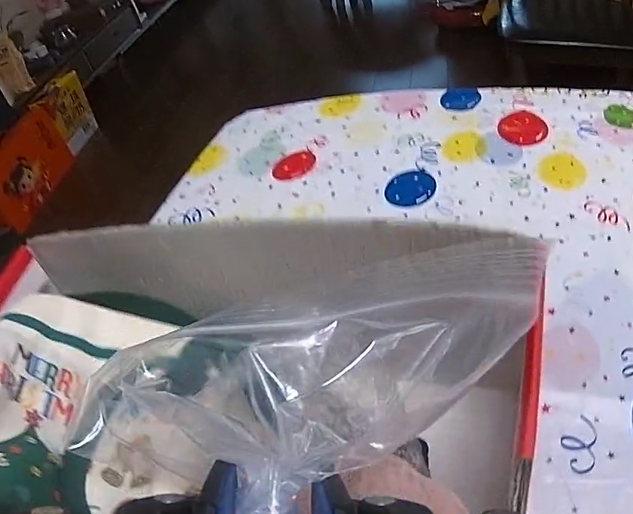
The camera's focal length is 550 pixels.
Straight-line distance, the surface at x=489, y=98 to the surface at x=401, y=202: 16.4 cm.
By my estimate, the surface at x=602, y=38 is 119.4 cm from the camera.
Of the surface at x=99, y=140 and the surface at x=299, y=13, the one nearer the lens is the surface at x=99, y=140.
